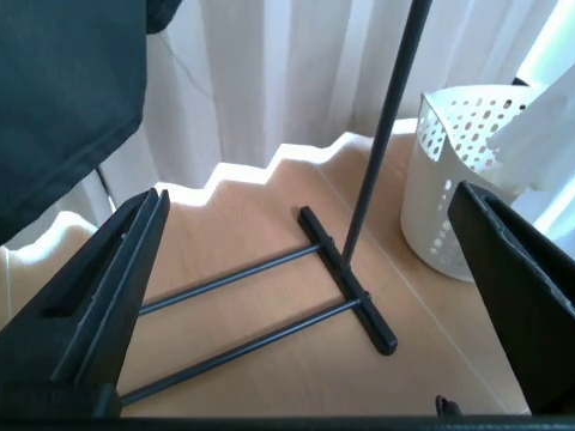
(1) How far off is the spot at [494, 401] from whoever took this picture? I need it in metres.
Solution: 0.762 metres
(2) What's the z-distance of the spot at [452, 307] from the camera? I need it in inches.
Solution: 35.2 inches
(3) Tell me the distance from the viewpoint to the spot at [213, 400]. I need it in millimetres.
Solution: 736 millimetres
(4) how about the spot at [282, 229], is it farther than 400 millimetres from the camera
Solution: Yes
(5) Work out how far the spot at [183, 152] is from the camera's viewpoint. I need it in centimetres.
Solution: 95.4 centimetres
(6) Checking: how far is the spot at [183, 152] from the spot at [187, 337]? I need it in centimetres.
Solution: 43.3 centimetres
